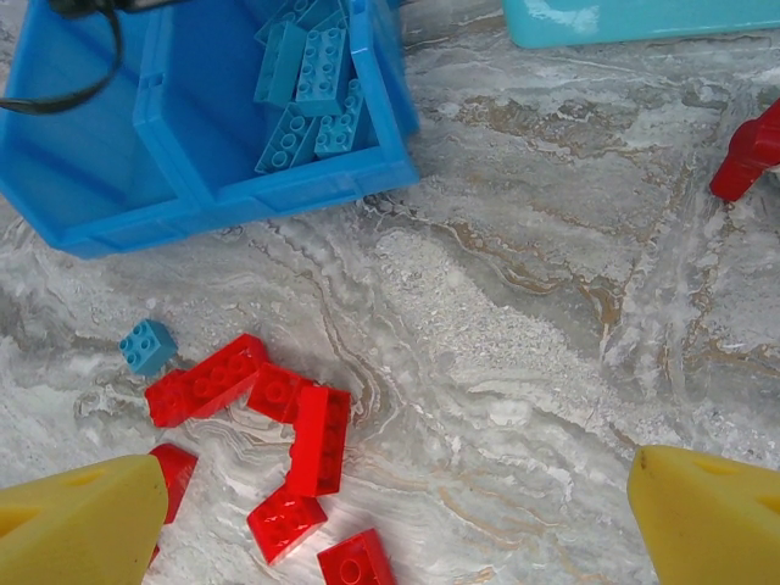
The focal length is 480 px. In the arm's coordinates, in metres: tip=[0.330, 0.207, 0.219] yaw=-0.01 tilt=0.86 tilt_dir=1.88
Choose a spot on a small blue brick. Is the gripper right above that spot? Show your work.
Small blue brick: at (148, 347)
Going straight down, the gripper lands at: (521, 471)
Offset right in the picture ~ -0.264 m
Offset up in the picture ~ 0.093 m
Picture right, in the arm's axes = (cos(yaw), sin(yaw)) = (cos(-0.01), sin(-0.01)) = (1.000, -0.010)
Picture up, in the arm's axes = (-sin(yaw), cos(yaw)) = (0.010, 1.000)
Move = offset right * picture right + offset up * picture up = -0.264 * (1.000, -0.010) + 0.093 * (0.010, 1.000) = (-0.263, 0.096) m
Target = tip + move = (0.330, 0.207) + (-0.263, 0.096) = (0.067, 0.303) m
Length of the move = sqrt((-0.263)**2 + 0.096**2) = 0.280 m
Lined up (within 0.02 m)? 0.280 >= 0.02, so no
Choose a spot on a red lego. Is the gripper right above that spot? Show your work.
Red lego: at (323, 407)
Going straight down, the gripper lands at: (521, 471)
Offset right in the picture ~ -0.108 m
Offset up in the picture ~ 0.039 m
Picture right, in the arm's axes = (cos(yaw), sin(yaw)) = (cos(-0.01), sin(-0.01)) = (1.000, -0.010)
Picture up, in the arm's axes = (-sin(yaw), cos(yaw)) = (0.010, 1.000)
Move = offset right * picture right + offset up * picture up = -0.108 * (1.000, -0.010) + 0.039 * (0.010, 1.000) = (-0.108, 0.040) m
Target = tip + move = (0.330, 0.207) + (-0.108, 0.040) = (0.222, 0.247) m
Length of the move = sqrt((-0.108)**2 + 0.040**2) = 0.115 m
Lined up (within 0.02 m)? 0.115 >= 0.02, so no
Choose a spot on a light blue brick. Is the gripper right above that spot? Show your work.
Light blue brick: at (326, 70)
Going straight down, the gripper lands at: (521, 471)
Offset right in the picture ~ -0.102 m
Offset up in the picture ~ 0.281 m
Picture right, in the arm's axes = (cos(yaw), sin(yaw)) = (cos(-0.01), sin(-0.01)) = (1.000, -0.010)
Picture up, in the arm's axes = (-sin(yaw), cos(yaw)) = (0.010, 1.000)
Move = offset right * picture right + offset up * picture up = -0.102 * (1.000, -0.010) + 0.281 * (0.010, 1.000) = (-0.099, 0.282) m
Target = tip + move = (0.330, 0.207) + (-0.099, 0.282) = (0.231, 0.489) m
Length of the move = sqrt((-0.099)**2 + 0.282**2) = 0.299 m
Lined up (within 0.02 m)? 0.299 >= 0.02, so no
